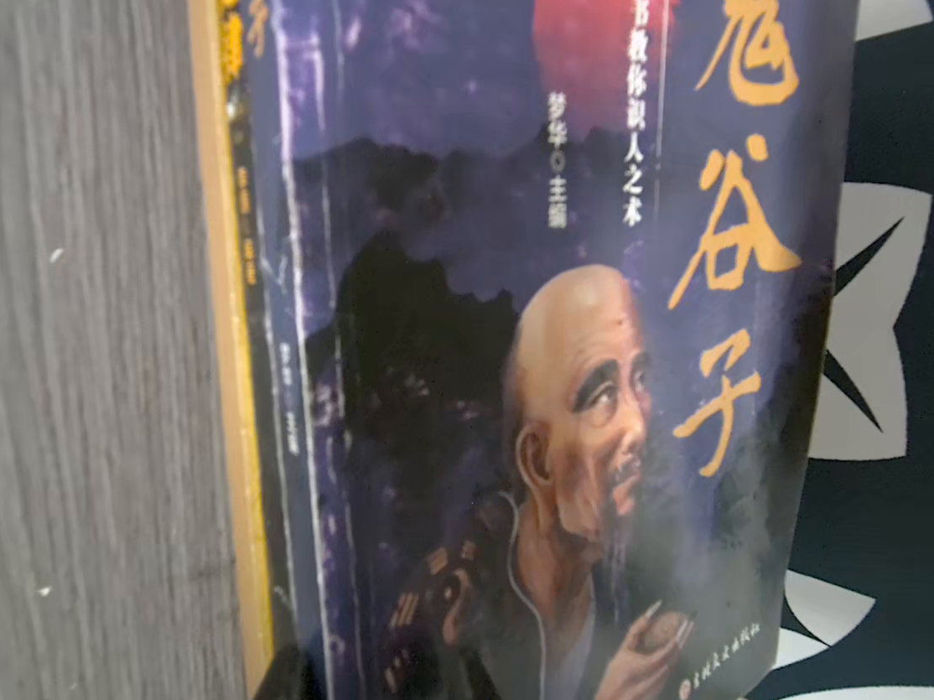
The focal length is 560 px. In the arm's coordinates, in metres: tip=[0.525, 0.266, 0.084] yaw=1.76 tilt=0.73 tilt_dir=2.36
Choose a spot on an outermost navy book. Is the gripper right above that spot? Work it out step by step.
Outermost navy book: pixel (534, 47)
Spot straight below the gripper: (389, 678)
Error right in the picture ≈ 0.023 m
Error up in the picture ≈ 0.097 m
Picture right, in the arm's axes = (cos(yaw), sin(yaw)) = (cos(1.76), sin(1.76)) = (-0.188, 0.982)
Picture up, in the arm's axes = (-sin(yaw), cos(yaw)) = (-0.982, -0.188)
Move = error right * picture right + error up * picture up = 0.023 * (-0.188, 0.982) + 0.097 * (-0.982, -0.188) = (-0.100, 0.004) m
Target = tip + move = (0.525, 0.266) + (-0.100, 0.004) = (0.425, 0.270) m
Length of the move = sqrt((-0.100)^2 + 0.004^2) = 0.100 m
Lined up (within 0.02 m)? 0.100 >= 0.02, so no
